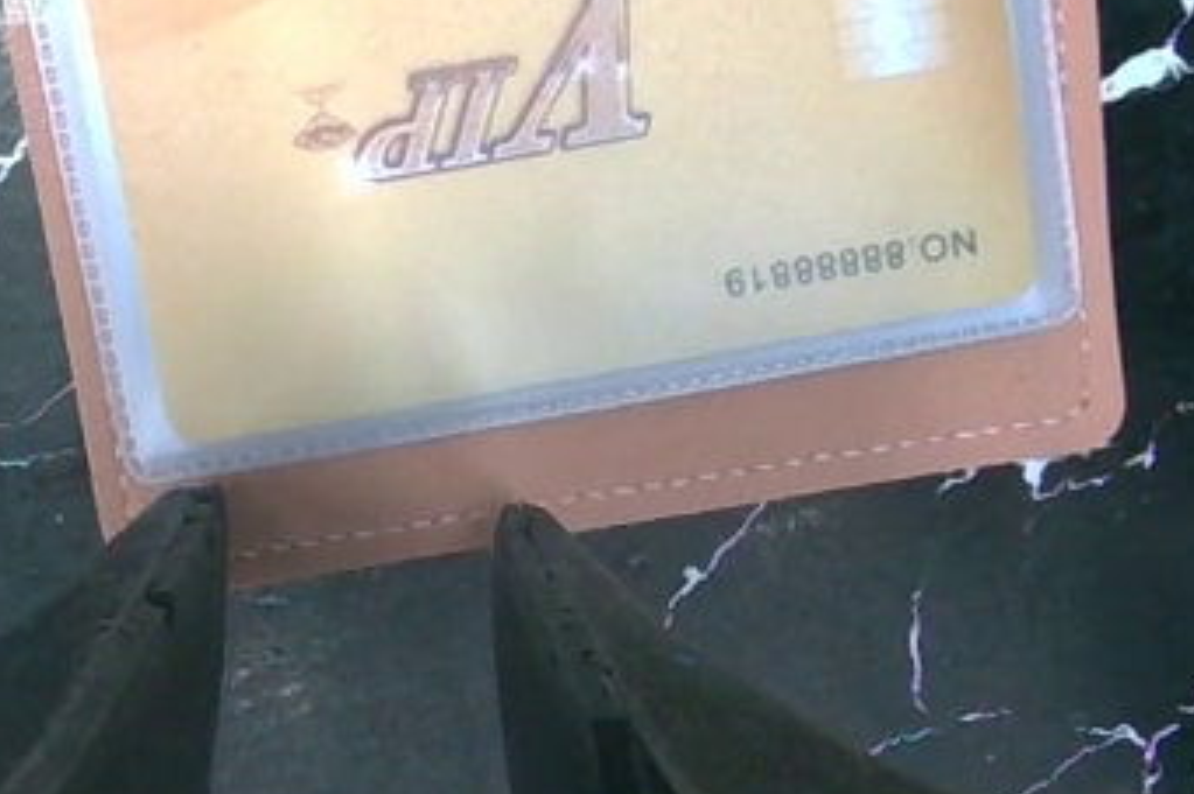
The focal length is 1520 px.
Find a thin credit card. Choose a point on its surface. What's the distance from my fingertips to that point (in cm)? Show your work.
Where the fingertips would meet: pixel (350, 531), depth ≈ 14.9 cm
Thin credit card: pixel (561, 82), depth ≈ 14.1 cm
Forward = object depth − fingertip depth = 14.1 − 14.9 = -0.8 cm
Right of the fingertips ≈ 2.0 cm
Down from the fingertips ≈ -4.3 cm
Straight-line distance = √(forward² + right² + down²) = √((-0.8)² + 2.0² + (-4.3)²) = 4.8 cm
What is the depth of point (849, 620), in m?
0.179
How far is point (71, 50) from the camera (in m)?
0.140
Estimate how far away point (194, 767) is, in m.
0.125
